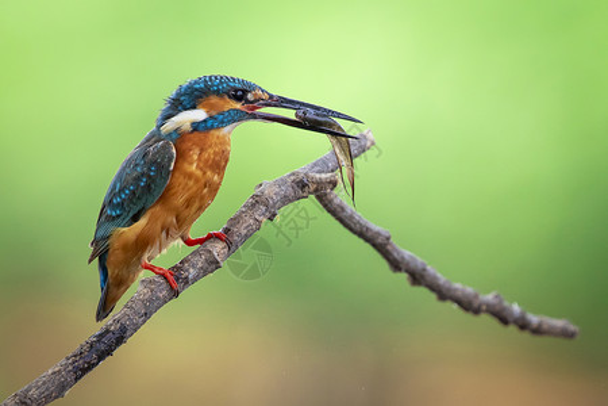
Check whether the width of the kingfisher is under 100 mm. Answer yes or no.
Yes
